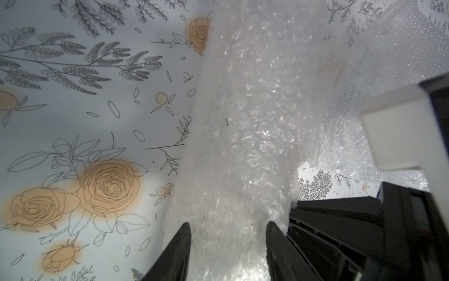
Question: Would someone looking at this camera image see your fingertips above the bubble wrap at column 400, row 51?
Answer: No.

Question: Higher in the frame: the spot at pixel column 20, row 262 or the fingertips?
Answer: In the frame, the fingertips appear higher than the spot at pixel column 20, row 262.

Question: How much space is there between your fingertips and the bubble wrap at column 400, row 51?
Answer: The separation between the fingertips and the bubble wrap at column 400, row 51 measures 431 mm.

